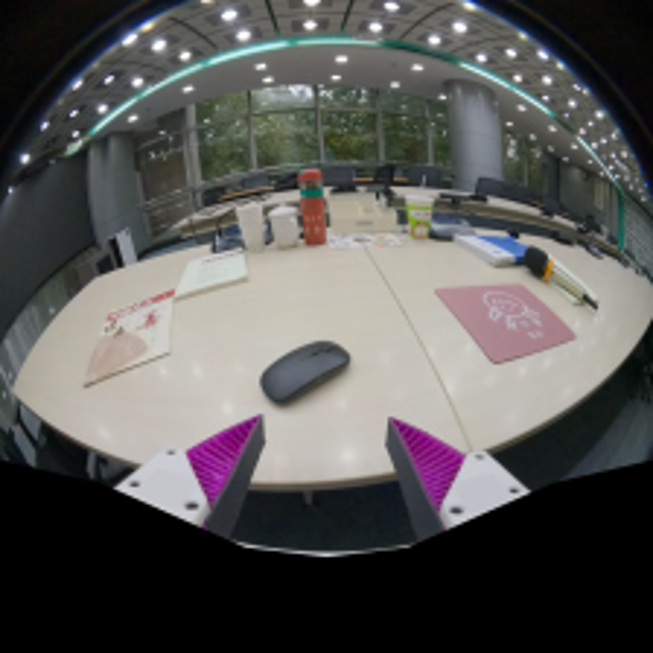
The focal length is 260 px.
what length is the small dark mouse at x=304, y=368
[a] 10.2 cm
[b] 3.3 cm
[c] 17.9 cm
[d] 5.8 cm
Answer: a
How far from the camera would you say the small dark mouse at x=304, y=368 is?
[a] 28.1 cm
[b] 18.0 cm
Answer: a
